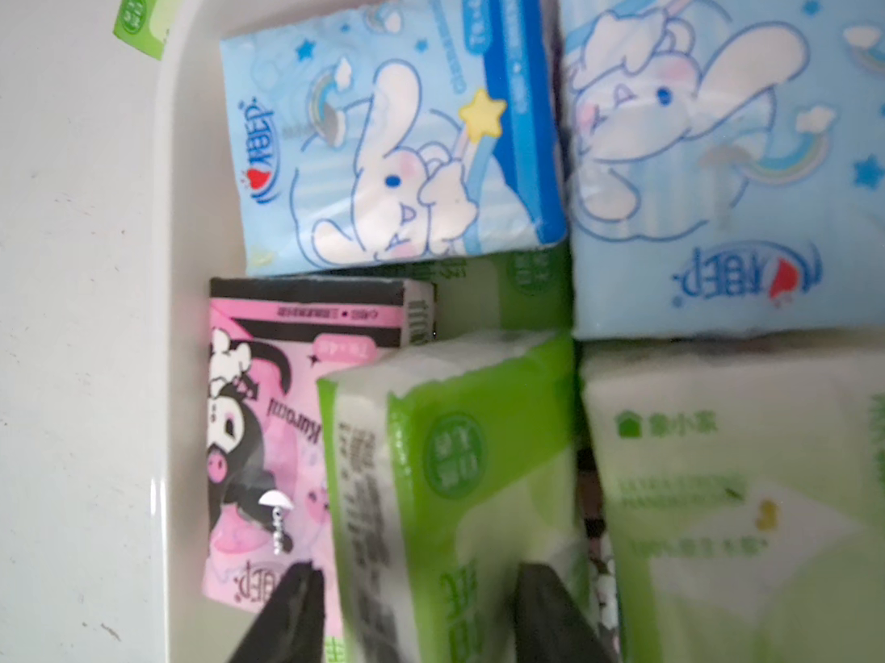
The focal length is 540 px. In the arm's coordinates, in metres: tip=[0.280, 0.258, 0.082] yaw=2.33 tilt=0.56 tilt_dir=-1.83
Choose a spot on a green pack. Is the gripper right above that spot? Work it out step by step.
Green pack: pixel (467, 473)
Going straight down, the gripper lands at: (407, 593)
Error right in the picture ≈ 0.013 m
Error up in the picture ≈ 0.026 m
Picture right, in the arm's axes = (cos(yaw), sin(yaw)) = (cos(2.33), sin(2.33)) = (-0.688, 0.725)
Picture up, in the arm's axes = (-sin(yaw), cos(yaw)) = (-0.725, -0.688)
Move = error right × picture right + error up × picture up = 0.013 × (-0.688, 0.725) + 0.026 × (-0.725, -0.688) = (-0.028, -0.008) m
New position = tip + move = (0.280, 0.258) + (-0.028, -0.008) = (0.252, 0.250) m
Distance to move = √((-0.028)² + (-0.008)²) = 0.029 m
Lined up (within 0.02 m)? 0.029 ≥ 0.02, so no
